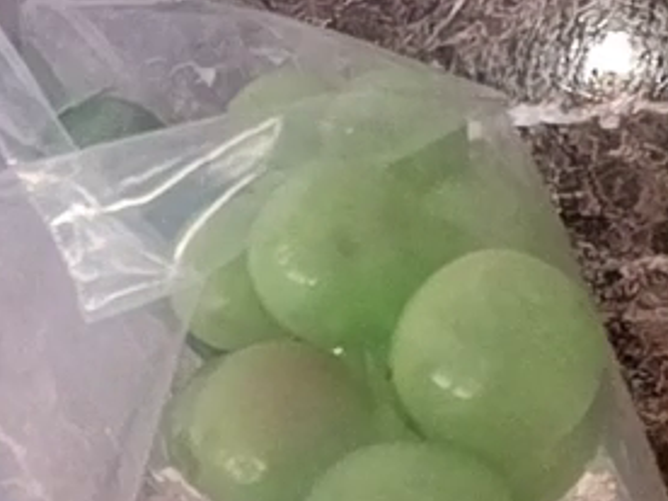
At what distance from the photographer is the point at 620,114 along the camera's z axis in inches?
6.58

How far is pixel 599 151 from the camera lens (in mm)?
171

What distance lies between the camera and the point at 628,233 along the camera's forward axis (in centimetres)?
16.7

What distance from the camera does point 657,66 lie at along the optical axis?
0.528 ft

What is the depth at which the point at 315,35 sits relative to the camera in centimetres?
22.7

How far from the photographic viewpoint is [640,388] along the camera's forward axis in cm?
16.5

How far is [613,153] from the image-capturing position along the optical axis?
16.9cm
